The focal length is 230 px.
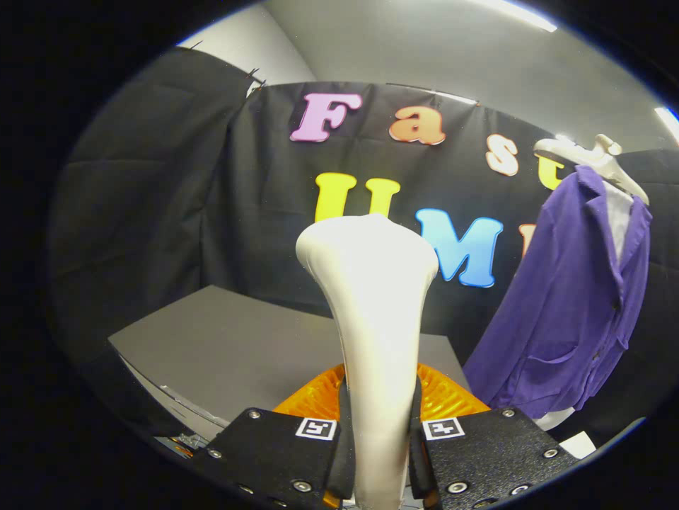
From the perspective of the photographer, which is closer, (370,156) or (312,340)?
(312,340)

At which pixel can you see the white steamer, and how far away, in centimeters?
[374,297], 11.2 centimeters

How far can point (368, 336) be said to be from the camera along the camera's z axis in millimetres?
106

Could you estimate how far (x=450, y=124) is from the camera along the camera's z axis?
2.535 feet

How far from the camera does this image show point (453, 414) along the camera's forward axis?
65mm

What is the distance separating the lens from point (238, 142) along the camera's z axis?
2.689 feet

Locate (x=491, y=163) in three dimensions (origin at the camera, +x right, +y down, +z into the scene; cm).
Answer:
(60.4, -44.9, 74.1)

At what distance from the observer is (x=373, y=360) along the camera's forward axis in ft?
0.328

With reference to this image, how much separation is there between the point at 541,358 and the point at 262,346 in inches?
17.75

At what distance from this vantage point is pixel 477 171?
0.762 metres

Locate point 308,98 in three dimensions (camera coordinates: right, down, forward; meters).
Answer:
(-0.184, -0.816, 0.827)

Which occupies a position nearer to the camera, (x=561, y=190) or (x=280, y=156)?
(x=561, y=190)

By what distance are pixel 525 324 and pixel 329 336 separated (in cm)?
32.4

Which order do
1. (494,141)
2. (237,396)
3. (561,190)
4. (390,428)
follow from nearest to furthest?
(390,428), (237,396), (561,190), (494,141)

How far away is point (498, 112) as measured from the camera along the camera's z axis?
711 millimetres

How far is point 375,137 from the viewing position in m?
0.841

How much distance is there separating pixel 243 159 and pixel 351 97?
56.4 centimetres

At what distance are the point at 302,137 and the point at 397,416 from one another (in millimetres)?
1019
